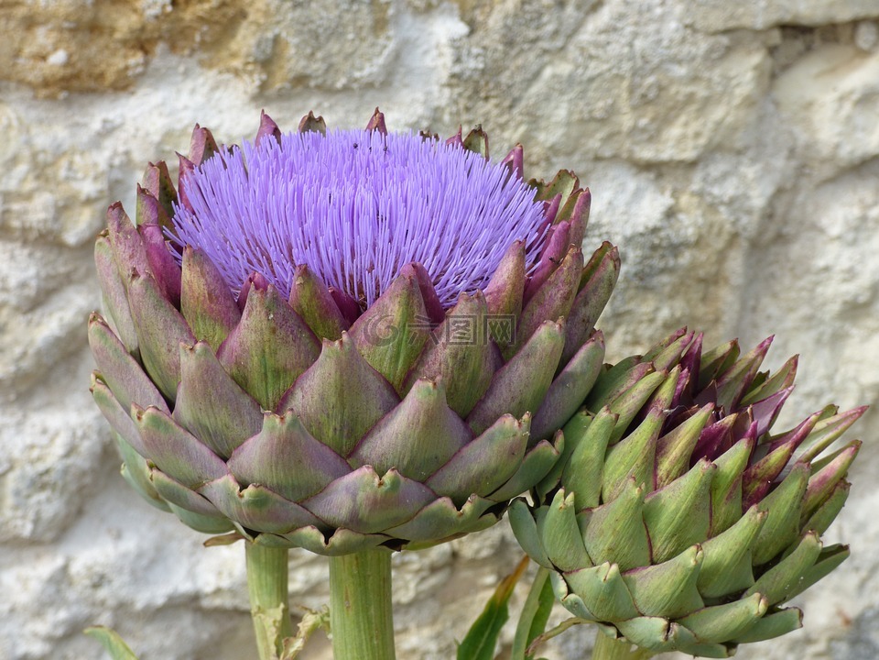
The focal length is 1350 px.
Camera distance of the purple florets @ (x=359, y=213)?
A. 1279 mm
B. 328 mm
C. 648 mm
B
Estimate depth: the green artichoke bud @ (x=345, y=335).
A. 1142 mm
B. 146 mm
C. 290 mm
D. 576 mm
C
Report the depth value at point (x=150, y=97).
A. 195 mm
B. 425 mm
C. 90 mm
B
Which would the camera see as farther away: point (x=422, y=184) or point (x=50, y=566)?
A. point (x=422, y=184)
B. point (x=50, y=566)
B
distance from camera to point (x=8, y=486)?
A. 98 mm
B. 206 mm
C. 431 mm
C
